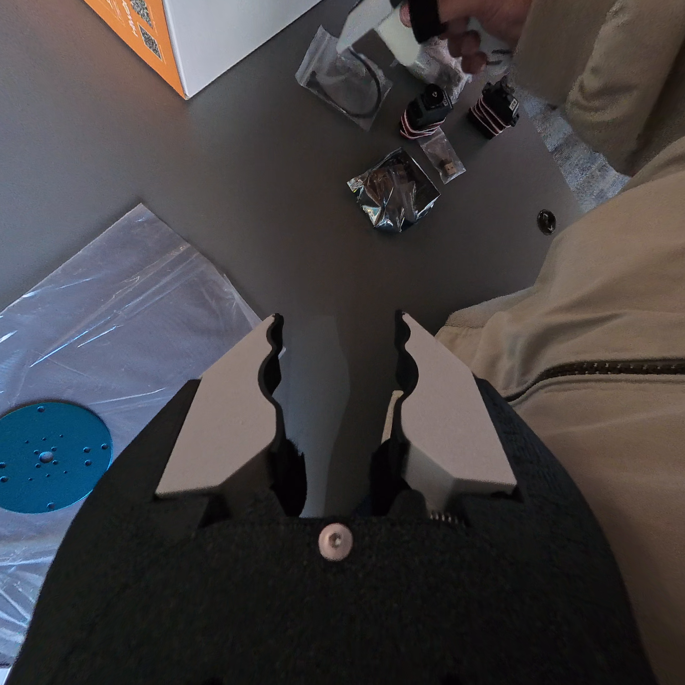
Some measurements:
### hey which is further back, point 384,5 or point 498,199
point 498,199

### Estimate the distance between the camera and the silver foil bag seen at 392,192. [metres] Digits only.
0.284

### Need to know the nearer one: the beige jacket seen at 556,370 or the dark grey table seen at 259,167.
beige jacket

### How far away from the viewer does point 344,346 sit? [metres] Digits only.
0.294

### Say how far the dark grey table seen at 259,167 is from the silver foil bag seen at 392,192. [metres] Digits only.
0.131

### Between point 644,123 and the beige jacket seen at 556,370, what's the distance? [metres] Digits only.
0.249

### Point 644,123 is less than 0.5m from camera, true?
Yes.

